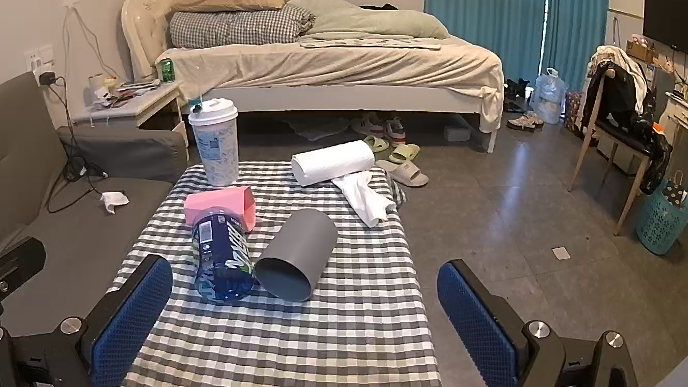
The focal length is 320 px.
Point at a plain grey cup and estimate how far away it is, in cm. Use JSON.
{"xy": [299, 249], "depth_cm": 33.9}
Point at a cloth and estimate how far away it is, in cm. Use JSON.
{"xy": [253, 27], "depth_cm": 169.7}
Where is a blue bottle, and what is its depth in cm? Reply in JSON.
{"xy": [224, 277], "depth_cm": 32.5}
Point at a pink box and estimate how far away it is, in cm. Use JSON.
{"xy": [238, 201], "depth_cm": 43.4}
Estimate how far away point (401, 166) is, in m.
1.537
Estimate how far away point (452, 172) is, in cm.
157.2
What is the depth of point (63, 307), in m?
0.518
